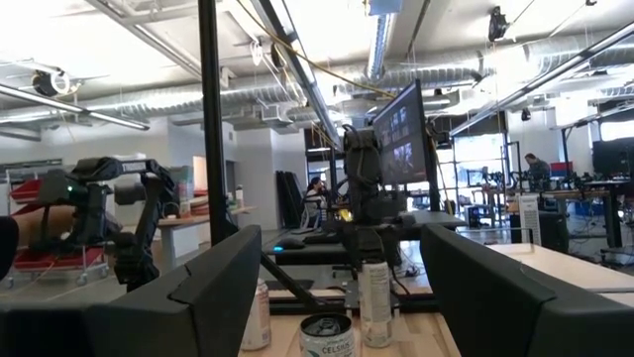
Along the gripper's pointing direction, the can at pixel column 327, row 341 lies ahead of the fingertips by 24 cm.
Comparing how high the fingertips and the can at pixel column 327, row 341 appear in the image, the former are higher.
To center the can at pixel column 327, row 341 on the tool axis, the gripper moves 1 cm to the right and 30 cm down.
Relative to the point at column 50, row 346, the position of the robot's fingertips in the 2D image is higher.
